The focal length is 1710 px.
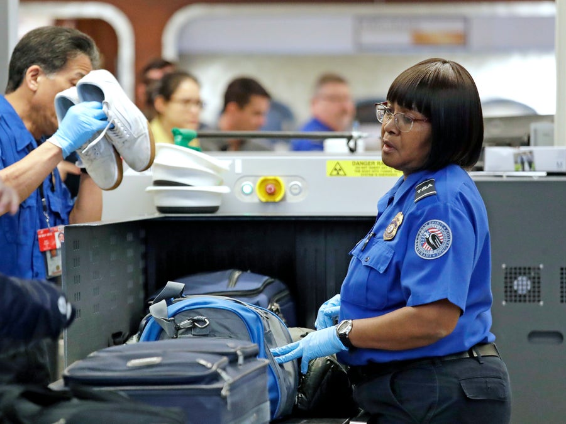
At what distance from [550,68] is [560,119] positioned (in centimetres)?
1043

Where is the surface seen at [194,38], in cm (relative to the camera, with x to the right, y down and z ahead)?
(-84, -165, 1614)

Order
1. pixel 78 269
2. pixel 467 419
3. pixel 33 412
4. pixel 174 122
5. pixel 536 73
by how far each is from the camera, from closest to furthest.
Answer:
1. pixel 33 412
2. pixel 467 419
3. pixel 78 269
4. pixel 174 122
5. pixel 536 73

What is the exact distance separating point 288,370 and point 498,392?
869 mm

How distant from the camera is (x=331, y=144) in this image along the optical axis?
714 cm

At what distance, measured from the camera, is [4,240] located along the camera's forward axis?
4.60m

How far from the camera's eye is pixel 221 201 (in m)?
5.36

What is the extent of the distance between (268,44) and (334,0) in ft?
2.62

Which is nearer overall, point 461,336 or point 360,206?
point 461,336

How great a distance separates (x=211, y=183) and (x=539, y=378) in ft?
3.74

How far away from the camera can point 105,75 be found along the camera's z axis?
184 inches

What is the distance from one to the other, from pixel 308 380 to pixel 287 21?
38.4ft

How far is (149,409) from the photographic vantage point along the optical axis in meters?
2.82

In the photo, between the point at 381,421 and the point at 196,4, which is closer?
the point at 381,421

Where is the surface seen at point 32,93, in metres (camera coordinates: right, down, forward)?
(-0.72, -0.34, 4.90)

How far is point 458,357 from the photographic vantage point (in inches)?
143

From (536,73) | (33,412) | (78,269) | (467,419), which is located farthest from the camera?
(536,73)

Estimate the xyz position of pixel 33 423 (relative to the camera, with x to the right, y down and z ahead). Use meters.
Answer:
(-0.40, 0.34, 2.70)

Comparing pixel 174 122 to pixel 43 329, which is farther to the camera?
pixel 174 122

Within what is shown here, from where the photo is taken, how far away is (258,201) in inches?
210

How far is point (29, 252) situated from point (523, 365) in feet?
4.93

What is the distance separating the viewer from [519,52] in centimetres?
1597

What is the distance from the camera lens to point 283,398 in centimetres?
422
